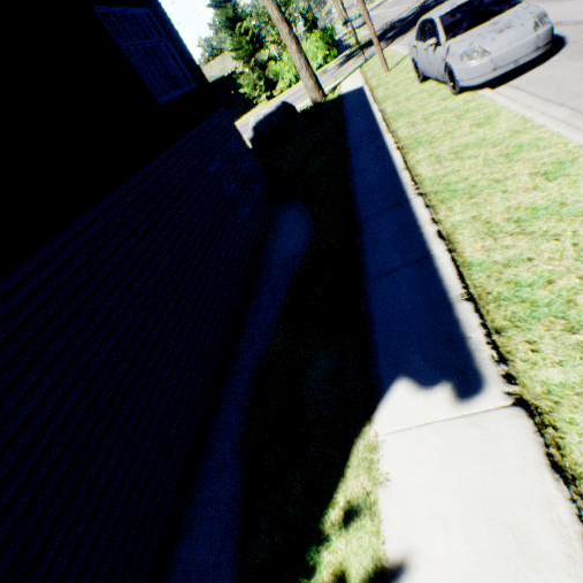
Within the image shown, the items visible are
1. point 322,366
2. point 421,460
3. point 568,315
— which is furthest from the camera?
point 322,366

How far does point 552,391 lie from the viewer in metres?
2.55

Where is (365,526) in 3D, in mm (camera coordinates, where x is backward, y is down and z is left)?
(-2554, 1652, -520)

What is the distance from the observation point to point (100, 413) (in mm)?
4560

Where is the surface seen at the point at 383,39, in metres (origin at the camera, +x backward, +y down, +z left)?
(-26.11, -17.87, -6.55)

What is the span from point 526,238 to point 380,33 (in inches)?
1361

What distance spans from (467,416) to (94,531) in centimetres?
401

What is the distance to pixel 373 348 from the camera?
3816mm

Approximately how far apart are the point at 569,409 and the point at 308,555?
222 centimetres

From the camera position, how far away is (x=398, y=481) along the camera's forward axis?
2670 mm

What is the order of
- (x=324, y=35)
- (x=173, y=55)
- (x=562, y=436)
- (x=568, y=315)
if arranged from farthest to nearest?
(x=324, y=35), (x=173, y=55), (x=568, y=315), (x=562, y=436)

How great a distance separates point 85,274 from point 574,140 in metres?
6.73

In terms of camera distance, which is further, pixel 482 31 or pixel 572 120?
pixel 482 31

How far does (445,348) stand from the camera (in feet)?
10.9

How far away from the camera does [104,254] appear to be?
18.2 feet

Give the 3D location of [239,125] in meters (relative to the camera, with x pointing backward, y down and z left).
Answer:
(-33.84, -15.04, 4.67)

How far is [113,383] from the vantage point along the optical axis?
4.87 m

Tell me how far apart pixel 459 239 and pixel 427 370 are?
1.95 metres

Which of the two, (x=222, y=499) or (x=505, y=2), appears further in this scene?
(x=505, y=2)

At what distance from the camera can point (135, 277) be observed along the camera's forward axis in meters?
5.91

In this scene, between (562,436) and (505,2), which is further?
(505,2)

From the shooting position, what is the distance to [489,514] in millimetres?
2224

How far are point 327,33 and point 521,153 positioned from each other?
34493mm
